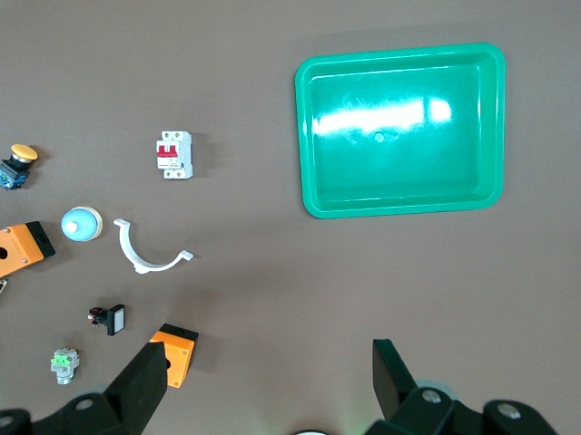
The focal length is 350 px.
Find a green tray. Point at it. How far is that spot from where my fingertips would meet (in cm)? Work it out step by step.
Where the fingertips would meet: at (269, 346), depth ≈ 16.4 cm
Green tray: at (402, 126), depth ≈ 59.7 cm
Ahead = object depth − fingertip depth = 59.7 − 16.4 = 43.3 cm
Right of the fingertips ≈ 19.8 cm
Down from the fingertips ≈ -21.8 cm
Total distance = √(ahead² + right² + down²) = √(43.3² + 19.8² + (-21.8)²) = 52.4 cm
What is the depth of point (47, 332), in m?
0.695
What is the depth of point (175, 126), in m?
0.617
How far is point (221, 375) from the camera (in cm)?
69.3
